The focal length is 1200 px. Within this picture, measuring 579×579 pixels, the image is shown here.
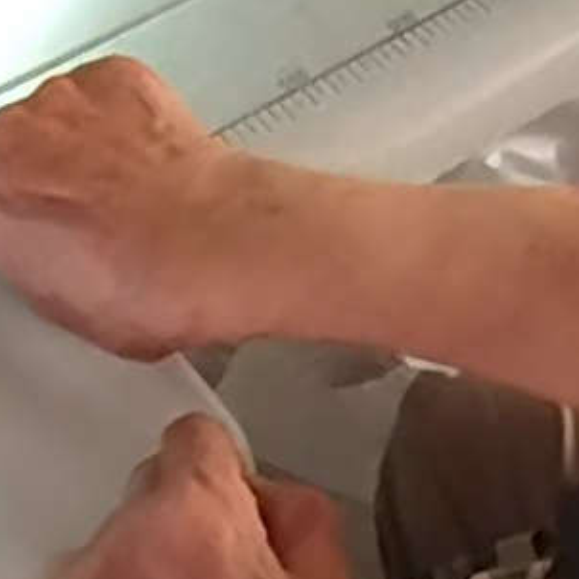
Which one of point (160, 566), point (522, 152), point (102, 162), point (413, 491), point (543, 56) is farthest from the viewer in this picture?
point (522, 152)

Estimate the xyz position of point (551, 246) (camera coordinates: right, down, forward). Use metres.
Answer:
(0.069, -0.012, 0.320)

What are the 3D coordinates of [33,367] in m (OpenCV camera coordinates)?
(-0.081, 0.024, 0.382)

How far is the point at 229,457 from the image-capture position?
32.8 cm

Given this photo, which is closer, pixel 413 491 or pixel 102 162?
pixel 102 162

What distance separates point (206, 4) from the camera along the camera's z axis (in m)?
0.457

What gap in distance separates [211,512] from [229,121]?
17.1 centimetres

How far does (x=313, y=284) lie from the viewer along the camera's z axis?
320 mm

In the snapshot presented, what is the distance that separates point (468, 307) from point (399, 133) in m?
0.127

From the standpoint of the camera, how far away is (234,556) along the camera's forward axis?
0.301 m

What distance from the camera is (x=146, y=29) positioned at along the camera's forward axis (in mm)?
456

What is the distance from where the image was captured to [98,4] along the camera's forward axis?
1.516ft

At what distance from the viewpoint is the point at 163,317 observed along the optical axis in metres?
0.332

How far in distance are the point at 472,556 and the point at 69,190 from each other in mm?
343

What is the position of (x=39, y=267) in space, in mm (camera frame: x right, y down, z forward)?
(-71, -6, 342)

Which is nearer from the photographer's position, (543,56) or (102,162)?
(102,162)

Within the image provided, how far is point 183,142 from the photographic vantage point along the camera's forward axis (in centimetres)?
34.9

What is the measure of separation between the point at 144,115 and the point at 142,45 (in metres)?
0.111

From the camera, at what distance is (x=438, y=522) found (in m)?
0.621

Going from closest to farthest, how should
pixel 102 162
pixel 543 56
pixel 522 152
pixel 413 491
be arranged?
pixel 102 162 → pixel 543 56 → pixel 413 491 → pixel 522 152

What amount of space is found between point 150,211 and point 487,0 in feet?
0.611

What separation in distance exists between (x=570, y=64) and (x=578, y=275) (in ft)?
0.510

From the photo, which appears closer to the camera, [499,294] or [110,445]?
[499,294]
